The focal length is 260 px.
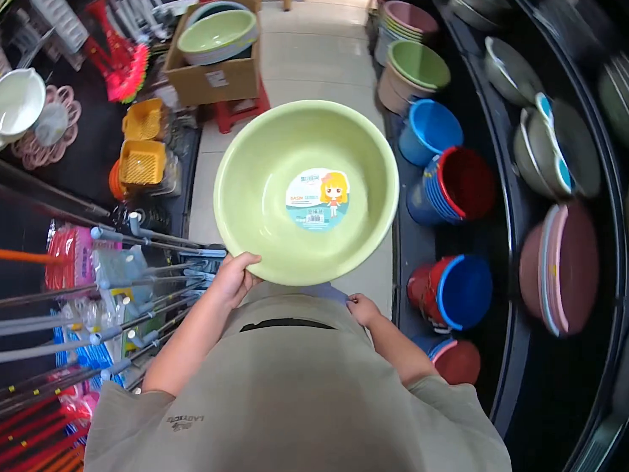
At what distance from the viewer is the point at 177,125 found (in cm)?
121.3

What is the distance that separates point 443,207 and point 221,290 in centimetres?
100.4

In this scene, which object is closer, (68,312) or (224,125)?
(68,312)

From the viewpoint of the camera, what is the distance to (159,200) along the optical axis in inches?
45.61

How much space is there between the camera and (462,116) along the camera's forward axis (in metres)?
1.25

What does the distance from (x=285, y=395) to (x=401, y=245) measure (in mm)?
1322

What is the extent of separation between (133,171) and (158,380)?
45.36 inches

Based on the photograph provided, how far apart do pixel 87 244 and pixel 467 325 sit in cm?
157.3

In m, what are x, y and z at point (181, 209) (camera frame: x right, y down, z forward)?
(-0.745, -0.151, 1.334)

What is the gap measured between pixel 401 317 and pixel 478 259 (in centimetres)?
55.2

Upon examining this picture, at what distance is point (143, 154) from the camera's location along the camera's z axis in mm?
1092

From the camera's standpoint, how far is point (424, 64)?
4.153 feet

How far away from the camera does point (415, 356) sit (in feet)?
1.31

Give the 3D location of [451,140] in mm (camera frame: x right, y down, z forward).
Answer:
(788, -537, 1273)

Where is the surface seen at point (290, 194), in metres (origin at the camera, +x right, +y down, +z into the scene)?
(-0.053, -0.093, 0.573)

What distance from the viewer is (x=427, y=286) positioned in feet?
3.48

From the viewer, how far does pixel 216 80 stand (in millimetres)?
950

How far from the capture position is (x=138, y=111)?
983mm

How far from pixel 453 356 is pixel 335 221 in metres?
0.98
